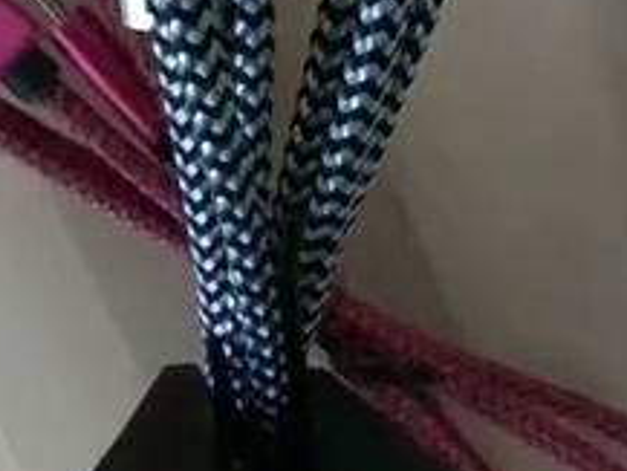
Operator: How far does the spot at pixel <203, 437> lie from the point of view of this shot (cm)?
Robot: roughly 8.5 centimeters
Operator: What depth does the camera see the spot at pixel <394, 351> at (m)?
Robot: roughly 0.111 meters
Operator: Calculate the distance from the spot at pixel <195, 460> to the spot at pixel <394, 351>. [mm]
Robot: roughly 37 millimeters
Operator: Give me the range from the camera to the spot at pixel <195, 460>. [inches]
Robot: roughly 3.1 inches
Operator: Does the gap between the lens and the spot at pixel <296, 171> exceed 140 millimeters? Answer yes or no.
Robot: no
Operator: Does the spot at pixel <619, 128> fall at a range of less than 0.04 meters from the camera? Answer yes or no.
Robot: no
